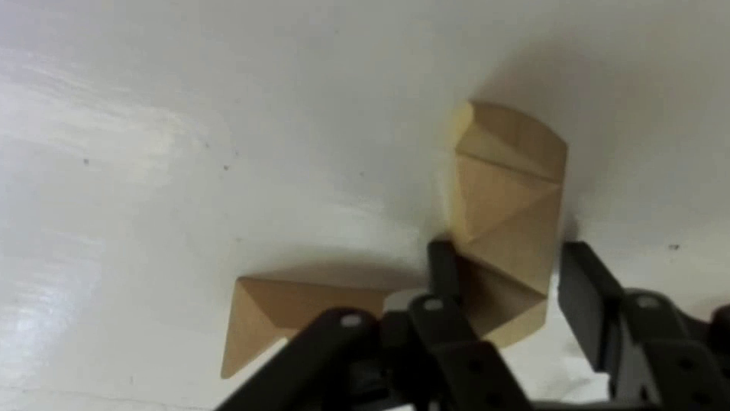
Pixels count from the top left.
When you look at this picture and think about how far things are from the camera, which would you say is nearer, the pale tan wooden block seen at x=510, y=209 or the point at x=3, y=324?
the pale tan wooden block seen at x=510, y=209

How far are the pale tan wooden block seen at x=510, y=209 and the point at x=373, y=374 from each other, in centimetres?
approx. 5.2 centimetres

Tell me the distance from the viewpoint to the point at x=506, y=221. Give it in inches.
approx. 5.3 inches

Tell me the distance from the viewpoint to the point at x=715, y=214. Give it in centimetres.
approx. 16.1 centimetres

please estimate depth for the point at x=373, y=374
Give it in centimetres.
approx. 11.6 centimetres

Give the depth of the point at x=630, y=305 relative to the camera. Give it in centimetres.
approx. 12.4 centimetres

